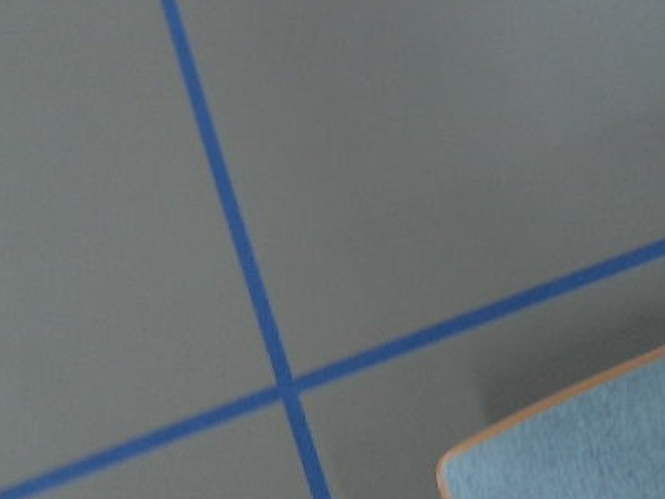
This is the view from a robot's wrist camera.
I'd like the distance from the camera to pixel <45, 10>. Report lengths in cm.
The camera is 56 cm from pixel <45, 10>.
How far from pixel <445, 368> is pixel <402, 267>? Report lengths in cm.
approx 7 cm
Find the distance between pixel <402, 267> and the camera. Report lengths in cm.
48 cm, roughly.
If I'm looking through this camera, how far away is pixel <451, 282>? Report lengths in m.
Somewhere near 0.47 m.
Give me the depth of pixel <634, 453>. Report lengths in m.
Pixel <634, 453> sits about 0.37 m away.
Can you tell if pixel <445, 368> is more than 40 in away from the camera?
no
